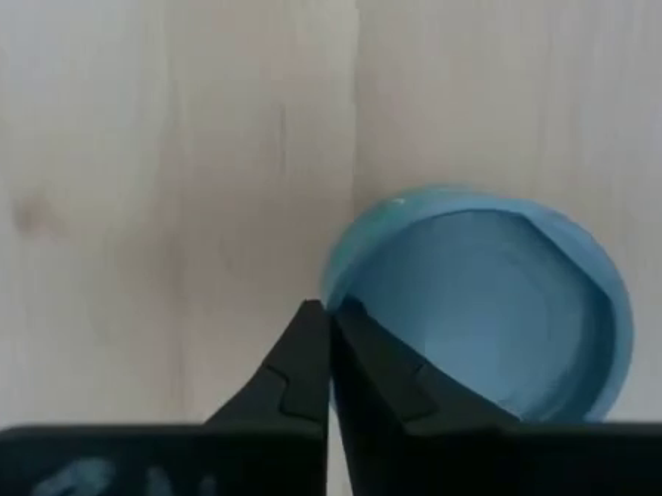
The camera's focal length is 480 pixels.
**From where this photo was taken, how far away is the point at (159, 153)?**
4.8 inches

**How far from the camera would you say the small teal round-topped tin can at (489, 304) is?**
5.0 inches

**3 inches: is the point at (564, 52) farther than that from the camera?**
yes

